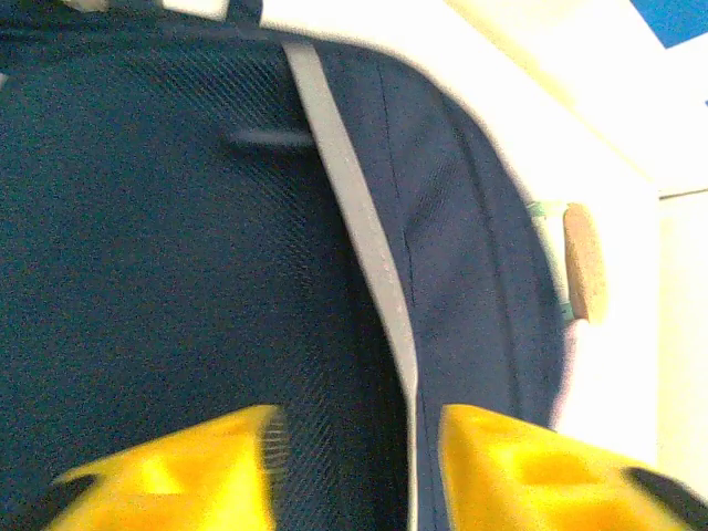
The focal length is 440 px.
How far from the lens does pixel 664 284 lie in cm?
79.6

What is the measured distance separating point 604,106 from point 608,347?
0.338 meters

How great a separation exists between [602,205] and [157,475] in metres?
0.707

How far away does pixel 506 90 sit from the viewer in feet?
1.674

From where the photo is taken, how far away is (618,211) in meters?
0.672

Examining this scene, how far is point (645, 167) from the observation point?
2.396ft

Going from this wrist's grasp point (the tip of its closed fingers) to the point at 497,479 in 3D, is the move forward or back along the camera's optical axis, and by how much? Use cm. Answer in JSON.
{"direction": "back", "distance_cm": 3.2}

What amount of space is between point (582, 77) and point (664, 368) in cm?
54.0

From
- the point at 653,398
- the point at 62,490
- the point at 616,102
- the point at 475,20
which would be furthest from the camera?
the point at 653,398

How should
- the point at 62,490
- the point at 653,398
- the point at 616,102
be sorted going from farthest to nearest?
1. the point at 653,398
2. the point at 616,102
3. the point at 62,490

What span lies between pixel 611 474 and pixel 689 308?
0.888 metres

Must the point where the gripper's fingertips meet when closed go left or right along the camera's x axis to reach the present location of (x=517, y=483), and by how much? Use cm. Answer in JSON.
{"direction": "right", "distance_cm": 2.2}

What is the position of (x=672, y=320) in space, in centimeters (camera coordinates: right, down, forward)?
(57.0, 9.9, 77.3)

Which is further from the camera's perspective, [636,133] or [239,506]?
[636,133]

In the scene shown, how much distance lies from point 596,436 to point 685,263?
0.410 meters

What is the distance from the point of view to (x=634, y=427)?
648mm

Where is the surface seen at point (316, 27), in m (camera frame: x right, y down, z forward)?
(-0.031, -0.194, 0.353)

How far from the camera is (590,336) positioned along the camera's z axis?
1.922 feet

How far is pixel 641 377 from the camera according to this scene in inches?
26.56

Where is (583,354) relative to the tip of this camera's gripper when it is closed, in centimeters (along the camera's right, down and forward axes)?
(30.1, 8.4, 47.8)

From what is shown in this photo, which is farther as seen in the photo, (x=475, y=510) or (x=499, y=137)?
(x=499, y=137)

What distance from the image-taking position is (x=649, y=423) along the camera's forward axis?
682 mm

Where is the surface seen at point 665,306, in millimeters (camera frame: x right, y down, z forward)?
(567, 77, 785)

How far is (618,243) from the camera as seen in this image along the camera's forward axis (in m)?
0.663

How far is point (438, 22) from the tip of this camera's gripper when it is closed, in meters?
0.461

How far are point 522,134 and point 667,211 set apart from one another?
18.93 inches

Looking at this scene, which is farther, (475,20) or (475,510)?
(475,20)
